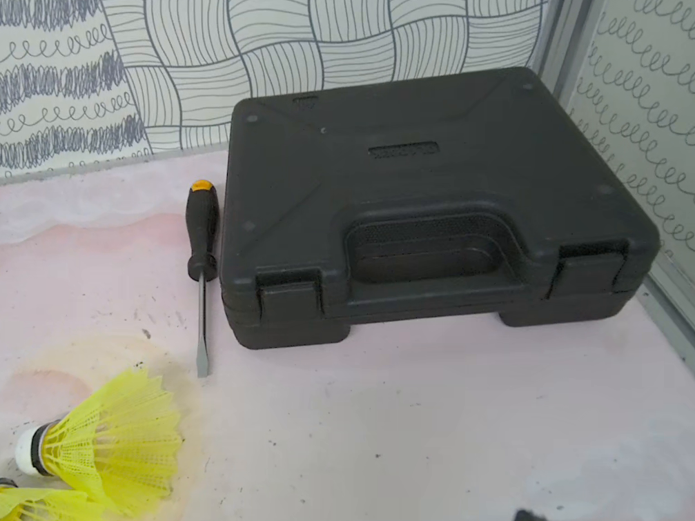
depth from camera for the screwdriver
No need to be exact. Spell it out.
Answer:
thirty-four centimetres
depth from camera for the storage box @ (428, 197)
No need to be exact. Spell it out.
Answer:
twenty-six centimetres
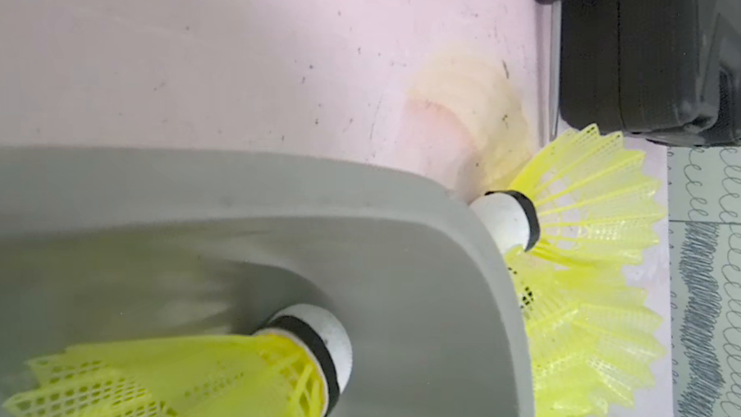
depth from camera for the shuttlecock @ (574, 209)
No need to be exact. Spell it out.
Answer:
twenty-three centimetres
